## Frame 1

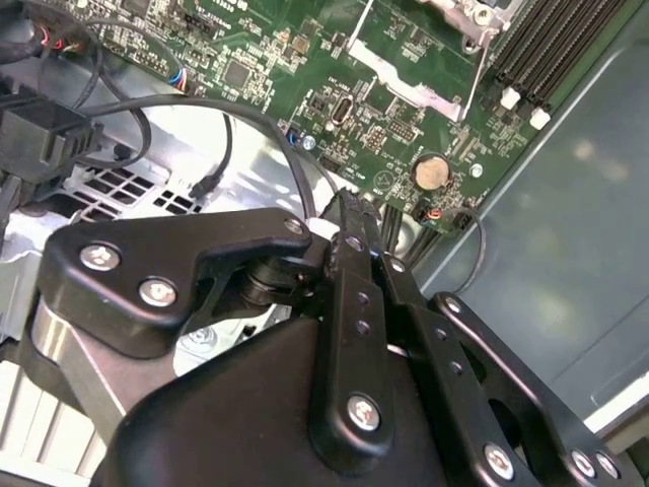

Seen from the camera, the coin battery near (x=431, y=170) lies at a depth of 234 mm.
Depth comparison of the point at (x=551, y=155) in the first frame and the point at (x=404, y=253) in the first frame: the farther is the point at (x=404, y=253) in the first frame.
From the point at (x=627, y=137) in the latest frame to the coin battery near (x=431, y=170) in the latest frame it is 99 mm.
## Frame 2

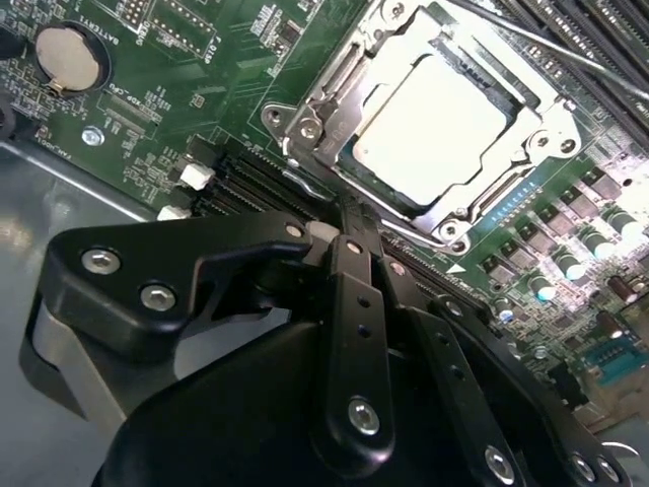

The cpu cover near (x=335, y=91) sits 135 mm from the camera.
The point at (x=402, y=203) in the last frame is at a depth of 160 mm.
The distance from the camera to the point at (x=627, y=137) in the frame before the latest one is 205 mm.
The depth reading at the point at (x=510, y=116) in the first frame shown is 225 mm.
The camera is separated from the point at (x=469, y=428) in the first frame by 69 mm.
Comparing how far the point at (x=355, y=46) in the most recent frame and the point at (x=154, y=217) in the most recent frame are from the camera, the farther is the point at (x=154, y=217) in the most recent frame.
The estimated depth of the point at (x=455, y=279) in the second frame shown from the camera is 184 mm.
